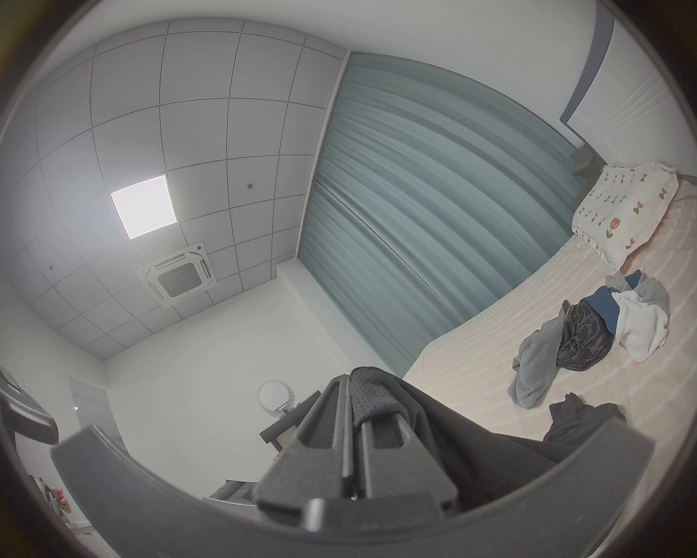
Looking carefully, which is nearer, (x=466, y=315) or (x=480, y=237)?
(x=480, y=237)

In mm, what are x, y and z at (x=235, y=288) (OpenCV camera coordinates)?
(-1980, 163, 3015)

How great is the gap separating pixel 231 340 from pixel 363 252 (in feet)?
8.18

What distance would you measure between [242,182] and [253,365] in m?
2.55

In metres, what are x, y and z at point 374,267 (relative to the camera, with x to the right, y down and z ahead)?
(0.326, -0.147, 2.264)

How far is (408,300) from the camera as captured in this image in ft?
6.76

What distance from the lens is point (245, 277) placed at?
118.48 inches

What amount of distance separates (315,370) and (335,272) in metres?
1.61

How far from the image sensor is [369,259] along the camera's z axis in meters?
2.28

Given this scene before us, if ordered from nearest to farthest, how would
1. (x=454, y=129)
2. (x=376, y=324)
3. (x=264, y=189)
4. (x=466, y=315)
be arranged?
1. (x=454, y=129)
2. (x=466, y=315)
3. (x=264, y=189)
4. (x=376, y=324)

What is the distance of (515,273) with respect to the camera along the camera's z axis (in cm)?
116.7

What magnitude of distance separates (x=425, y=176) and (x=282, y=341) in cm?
301.8

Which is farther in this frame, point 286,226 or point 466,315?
point 286,226

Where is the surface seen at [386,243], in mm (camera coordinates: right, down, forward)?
(424, -394, 1992)

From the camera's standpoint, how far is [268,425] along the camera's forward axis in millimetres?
2140

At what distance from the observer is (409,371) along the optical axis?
1441mm

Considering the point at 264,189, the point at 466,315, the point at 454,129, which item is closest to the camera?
the point at 454,129

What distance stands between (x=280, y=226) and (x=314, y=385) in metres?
2.53

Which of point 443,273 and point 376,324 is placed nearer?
point 443,273

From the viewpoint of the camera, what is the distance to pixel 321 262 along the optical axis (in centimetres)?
308.3

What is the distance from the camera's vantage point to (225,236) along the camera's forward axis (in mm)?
2163

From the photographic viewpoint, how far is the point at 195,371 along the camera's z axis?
2192mm

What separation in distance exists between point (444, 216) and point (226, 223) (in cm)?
240.8
